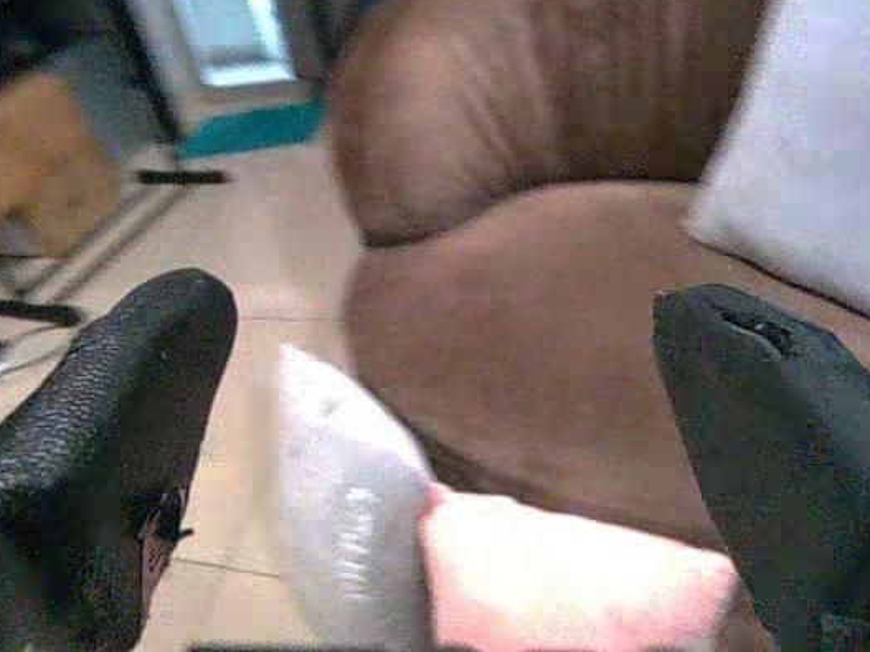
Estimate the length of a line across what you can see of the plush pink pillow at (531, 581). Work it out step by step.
Real size: about 25.8 cm
Endpoints: (427, 563), (723, 616)
Size in the image = sqrt((723 - 427)^2 + (616 - 563)^2) = 301 px
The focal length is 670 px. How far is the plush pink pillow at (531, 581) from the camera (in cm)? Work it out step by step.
Depth = focal length * real size / size in the image = 670 * 25.8 / 301 = 57.4 cm
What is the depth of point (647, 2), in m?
0.88
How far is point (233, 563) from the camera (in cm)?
102.6
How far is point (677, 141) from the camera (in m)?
0.91
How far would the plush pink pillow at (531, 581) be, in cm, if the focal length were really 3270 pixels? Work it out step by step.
Depth = focal length * real size / size in the image = 3270 * 25.8 / 301 = 280.3 cm
